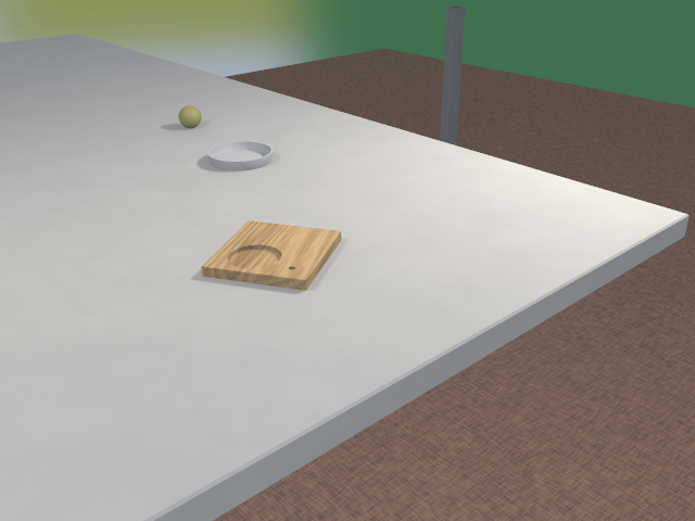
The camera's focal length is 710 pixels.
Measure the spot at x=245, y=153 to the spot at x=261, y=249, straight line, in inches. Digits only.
13
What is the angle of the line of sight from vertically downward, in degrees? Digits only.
63
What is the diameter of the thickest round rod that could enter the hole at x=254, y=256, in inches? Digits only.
2
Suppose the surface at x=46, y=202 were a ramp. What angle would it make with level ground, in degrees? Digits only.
0
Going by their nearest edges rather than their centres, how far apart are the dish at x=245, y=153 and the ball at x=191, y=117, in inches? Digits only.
5
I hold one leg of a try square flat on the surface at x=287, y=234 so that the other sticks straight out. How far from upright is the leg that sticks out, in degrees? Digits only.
0
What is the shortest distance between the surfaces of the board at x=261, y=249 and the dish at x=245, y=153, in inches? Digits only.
7
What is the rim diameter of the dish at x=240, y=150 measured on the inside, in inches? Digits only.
3
